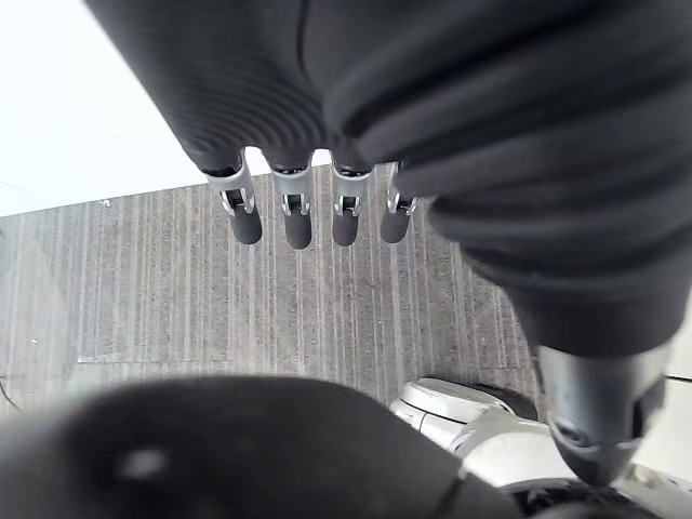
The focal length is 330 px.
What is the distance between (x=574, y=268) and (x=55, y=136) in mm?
818

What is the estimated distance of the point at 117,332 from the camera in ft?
2.392

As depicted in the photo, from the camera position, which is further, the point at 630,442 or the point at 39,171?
the point at 39,171

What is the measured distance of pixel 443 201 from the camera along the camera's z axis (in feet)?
0.244

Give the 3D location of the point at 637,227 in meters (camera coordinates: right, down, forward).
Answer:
(0.050, -0.007, 0.058)

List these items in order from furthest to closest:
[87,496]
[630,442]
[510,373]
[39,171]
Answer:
[39,171] → [510,373] → [630,442] → [87,496]

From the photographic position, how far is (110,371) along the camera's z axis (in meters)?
0.722

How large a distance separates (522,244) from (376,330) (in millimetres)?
575

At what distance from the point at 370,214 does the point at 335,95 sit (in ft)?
1.957

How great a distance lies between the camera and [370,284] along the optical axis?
642 mm

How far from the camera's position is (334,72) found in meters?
0.060

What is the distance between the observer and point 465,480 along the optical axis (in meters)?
0.070

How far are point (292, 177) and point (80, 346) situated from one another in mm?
880

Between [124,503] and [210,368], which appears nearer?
[124,503]

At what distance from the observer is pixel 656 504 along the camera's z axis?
0.490ft

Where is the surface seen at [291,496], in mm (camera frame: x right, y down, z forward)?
(-10, 36, 53)

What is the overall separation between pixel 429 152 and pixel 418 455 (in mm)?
61

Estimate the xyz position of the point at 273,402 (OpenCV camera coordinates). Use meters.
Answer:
(-0.016, 0.026, 0.065)

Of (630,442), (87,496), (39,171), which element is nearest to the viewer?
(87,496)

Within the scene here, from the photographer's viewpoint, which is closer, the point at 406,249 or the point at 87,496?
the point at 87,496

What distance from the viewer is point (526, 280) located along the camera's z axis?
7.2cm

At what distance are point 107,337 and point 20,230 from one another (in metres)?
0.389

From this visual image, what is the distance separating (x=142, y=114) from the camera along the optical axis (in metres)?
0.530
